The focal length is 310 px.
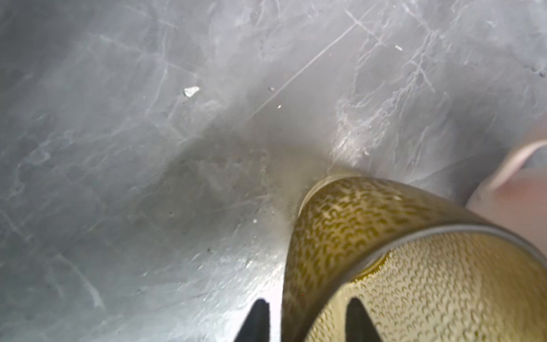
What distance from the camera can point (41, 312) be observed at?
0.142m

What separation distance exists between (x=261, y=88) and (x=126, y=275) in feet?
0.307

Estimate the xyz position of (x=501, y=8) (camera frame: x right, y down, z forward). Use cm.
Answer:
(12.0, -8.0, 14.1)

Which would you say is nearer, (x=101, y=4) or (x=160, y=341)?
(x=101, y=4)

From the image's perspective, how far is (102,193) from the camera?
5.41 inches

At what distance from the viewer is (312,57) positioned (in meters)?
0.137

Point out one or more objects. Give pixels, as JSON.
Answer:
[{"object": "olive-brown glass", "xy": [433, 293]}]

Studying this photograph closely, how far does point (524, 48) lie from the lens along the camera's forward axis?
14.5cm

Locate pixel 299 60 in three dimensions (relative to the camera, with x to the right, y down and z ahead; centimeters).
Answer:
(1.2, -4.8, 13.6)

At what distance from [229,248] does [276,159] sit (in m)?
0.043

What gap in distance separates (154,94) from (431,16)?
0.135 metres

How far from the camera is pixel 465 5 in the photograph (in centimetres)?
13.9

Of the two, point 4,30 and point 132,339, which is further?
point 132,339

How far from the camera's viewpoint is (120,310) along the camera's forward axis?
0.474ft

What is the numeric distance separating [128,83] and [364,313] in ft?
0.392

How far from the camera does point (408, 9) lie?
0.449 feet

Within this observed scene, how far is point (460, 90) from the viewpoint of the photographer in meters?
0.145
